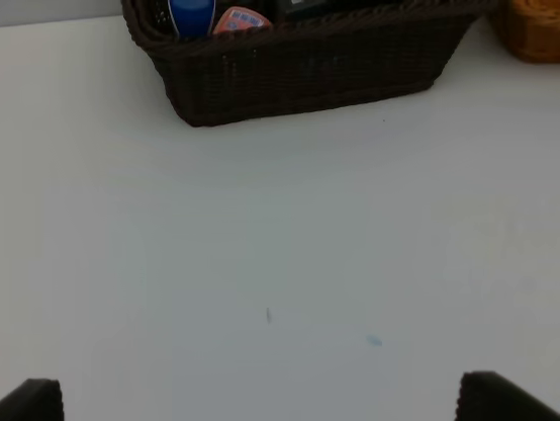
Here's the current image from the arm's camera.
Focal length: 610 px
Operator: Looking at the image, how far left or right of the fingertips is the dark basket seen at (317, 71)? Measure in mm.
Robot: 56 millimeters right
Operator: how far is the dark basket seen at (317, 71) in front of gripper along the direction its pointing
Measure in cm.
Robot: Around 37.9 centimeters
